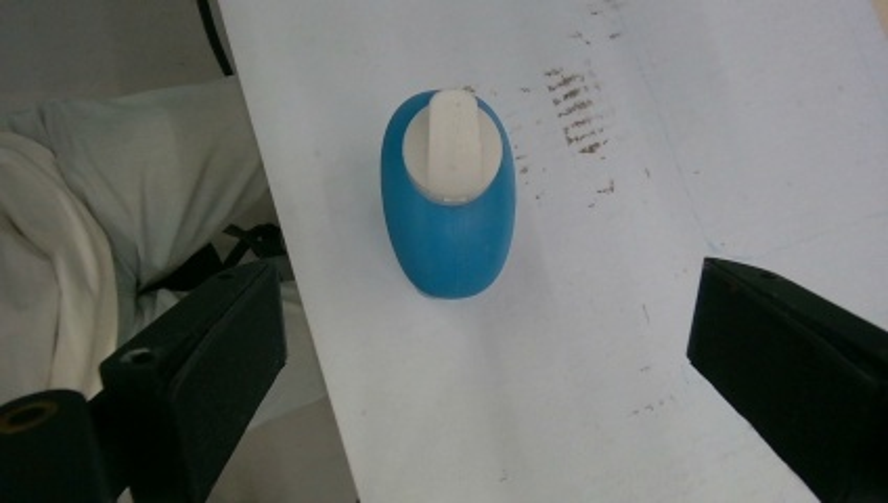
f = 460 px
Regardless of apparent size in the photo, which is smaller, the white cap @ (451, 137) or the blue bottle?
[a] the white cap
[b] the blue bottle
[a] the white cap

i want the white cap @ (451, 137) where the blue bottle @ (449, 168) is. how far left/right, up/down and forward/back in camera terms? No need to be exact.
0 cm left, 1 cm down and 0 cm forward.

